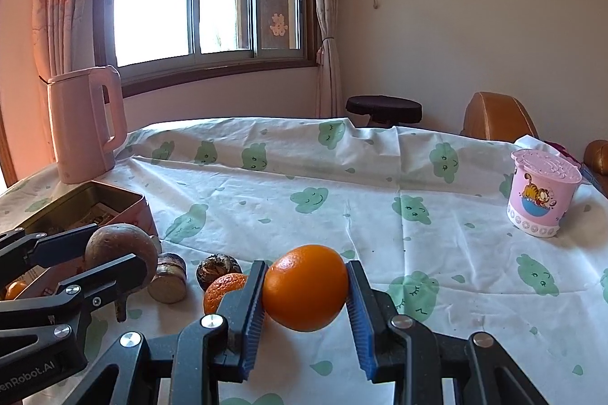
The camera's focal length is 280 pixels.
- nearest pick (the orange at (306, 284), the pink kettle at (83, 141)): The orange.
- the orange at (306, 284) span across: 0.03 m.
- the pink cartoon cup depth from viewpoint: 0.23 m.
